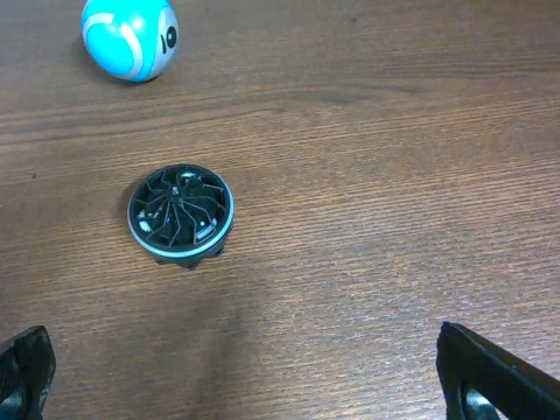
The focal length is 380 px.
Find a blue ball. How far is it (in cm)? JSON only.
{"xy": [130, 27], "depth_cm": 21.9}
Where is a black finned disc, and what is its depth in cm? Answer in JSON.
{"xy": [180, 216], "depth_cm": 18.4}
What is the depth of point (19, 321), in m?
0.183
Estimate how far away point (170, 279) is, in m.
0.193
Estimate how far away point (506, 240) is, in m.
0.199
